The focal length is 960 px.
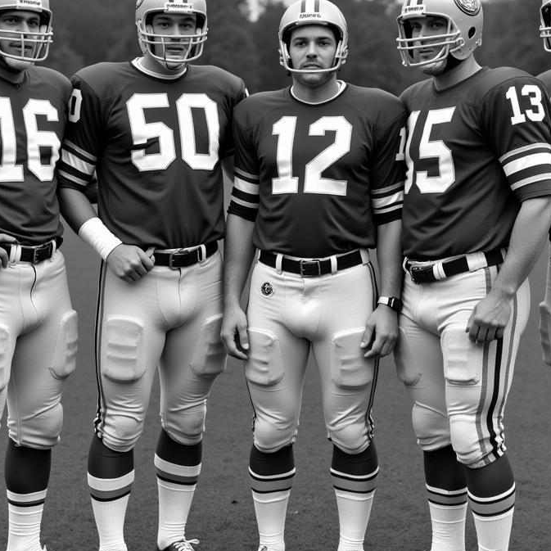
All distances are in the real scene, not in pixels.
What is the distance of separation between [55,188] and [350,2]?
7818cm

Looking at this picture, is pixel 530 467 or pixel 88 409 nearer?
pixel 530 467

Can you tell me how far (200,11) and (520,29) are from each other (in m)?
69.7

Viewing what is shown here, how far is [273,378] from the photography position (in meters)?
4.33

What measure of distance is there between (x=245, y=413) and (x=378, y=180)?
316 centimetres

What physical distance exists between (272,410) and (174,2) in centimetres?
191

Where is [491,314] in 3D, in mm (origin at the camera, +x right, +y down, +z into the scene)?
(891, 162, 3944)

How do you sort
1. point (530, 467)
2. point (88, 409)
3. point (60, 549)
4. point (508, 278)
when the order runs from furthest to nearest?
point (88, 409), point (530, 467), point (60, 549), point (508, 278)

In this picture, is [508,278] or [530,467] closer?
[508,278]

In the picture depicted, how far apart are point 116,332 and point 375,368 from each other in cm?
118

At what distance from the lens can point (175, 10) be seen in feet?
14.3

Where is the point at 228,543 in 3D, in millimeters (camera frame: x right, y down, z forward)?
(-237, 1363, 4917)

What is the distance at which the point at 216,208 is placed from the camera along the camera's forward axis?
4525mm

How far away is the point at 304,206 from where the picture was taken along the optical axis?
4.24 m

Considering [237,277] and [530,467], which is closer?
[237,277]

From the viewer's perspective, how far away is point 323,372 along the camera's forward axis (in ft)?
14.3

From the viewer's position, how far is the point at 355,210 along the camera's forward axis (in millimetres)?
4272

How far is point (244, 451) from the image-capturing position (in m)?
6.23

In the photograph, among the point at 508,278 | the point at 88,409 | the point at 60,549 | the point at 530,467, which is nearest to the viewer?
the point at 508,278

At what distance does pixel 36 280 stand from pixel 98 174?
0.60 m

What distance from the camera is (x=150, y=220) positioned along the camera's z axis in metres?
4.39

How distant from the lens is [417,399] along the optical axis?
435cm

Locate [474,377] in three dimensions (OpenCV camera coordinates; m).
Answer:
(0.84, 0.43, 4.03)
